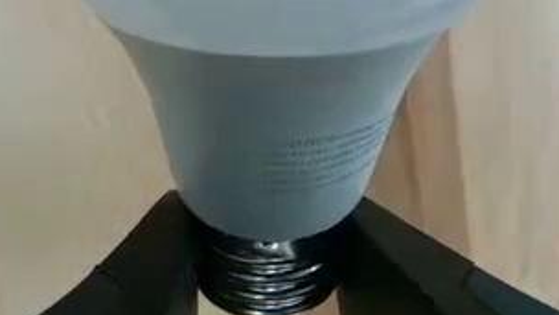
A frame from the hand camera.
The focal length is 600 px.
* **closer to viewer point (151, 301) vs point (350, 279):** point (151, 301)
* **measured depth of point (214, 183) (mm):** 79
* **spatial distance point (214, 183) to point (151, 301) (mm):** 18
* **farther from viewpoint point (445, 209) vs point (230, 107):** point (445, 209)
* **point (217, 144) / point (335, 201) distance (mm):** 21
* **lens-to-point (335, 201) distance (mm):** 84
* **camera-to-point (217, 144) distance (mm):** 72
